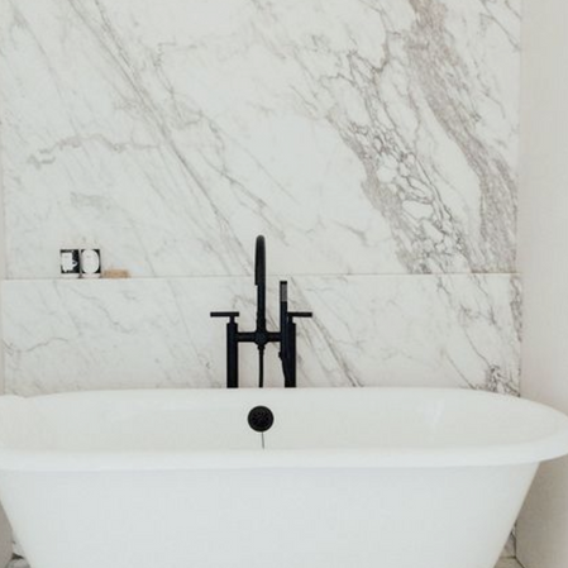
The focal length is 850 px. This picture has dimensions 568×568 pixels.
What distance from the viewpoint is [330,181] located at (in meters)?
2.71

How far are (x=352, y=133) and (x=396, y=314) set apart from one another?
1.91ft

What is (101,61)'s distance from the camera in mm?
2668

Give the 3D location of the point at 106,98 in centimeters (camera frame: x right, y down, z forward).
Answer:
(-55, -58, 267)

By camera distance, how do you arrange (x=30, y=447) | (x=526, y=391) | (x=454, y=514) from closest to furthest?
(x=454, y=514) → (x=30, y=447) → (x=526, y=391)

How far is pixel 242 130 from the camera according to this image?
2.69m

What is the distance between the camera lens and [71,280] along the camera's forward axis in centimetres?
264

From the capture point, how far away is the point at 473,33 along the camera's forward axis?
8.85 ft

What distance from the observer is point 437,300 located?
268 centimetres

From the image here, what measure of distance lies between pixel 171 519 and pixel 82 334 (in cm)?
98

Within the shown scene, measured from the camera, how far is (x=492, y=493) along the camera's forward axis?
1.86 meters

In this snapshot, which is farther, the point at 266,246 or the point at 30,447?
the point at 266,246

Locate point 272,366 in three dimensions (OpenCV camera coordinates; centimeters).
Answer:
(-4, 26, 268)

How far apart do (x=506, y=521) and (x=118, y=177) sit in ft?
5.08

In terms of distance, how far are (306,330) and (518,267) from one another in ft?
2.29

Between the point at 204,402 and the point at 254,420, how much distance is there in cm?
15

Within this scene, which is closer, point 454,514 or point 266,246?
point 454,514

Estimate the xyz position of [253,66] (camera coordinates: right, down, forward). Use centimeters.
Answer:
(-9, -68, 268)

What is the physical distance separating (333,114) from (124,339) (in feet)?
3.15

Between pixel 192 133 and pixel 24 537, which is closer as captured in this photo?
pixel 24 537

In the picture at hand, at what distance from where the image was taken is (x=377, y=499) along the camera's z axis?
181 centimetres

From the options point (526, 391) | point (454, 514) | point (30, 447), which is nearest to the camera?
point (454, 514)

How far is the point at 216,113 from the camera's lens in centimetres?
269
